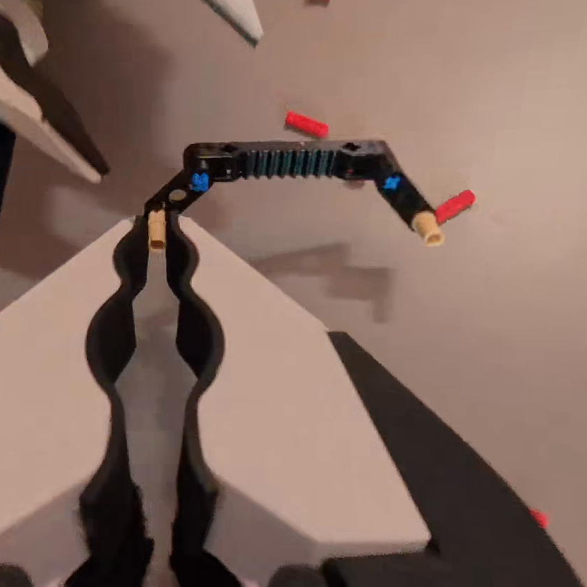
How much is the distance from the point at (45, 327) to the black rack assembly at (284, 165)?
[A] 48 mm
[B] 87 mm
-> B
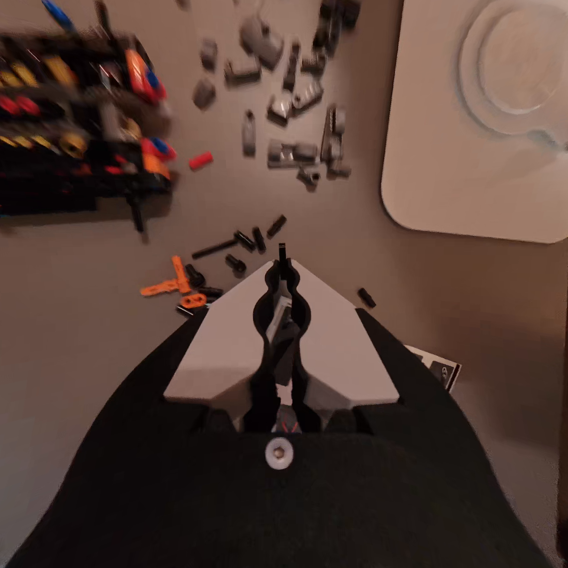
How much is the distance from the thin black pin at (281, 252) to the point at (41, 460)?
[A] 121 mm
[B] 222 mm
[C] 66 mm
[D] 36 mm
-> B
